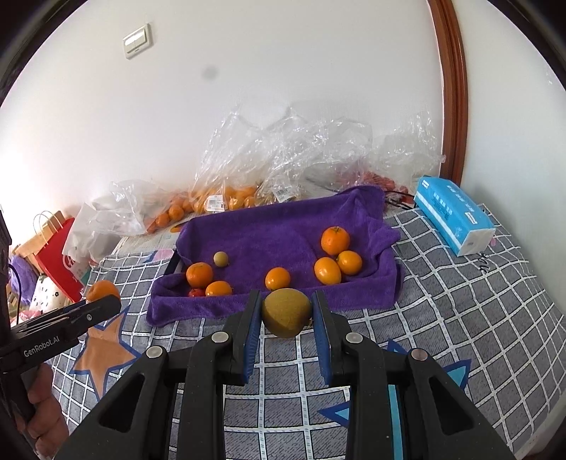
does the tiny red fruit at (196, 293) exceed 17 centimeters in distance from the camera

yes

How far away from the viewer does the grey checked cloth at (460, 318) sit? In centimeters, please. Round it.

19 centimeters

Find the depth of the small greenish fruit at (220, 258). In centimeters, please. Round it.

33 centimeters

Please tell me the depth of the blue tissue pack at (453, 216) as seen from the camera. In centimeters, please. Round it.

26 centimeters

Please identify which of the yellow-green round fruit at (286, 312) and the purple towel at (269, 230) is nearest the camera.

the yellow-green round fruit

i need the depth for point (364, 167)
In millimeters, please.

382 millimeters

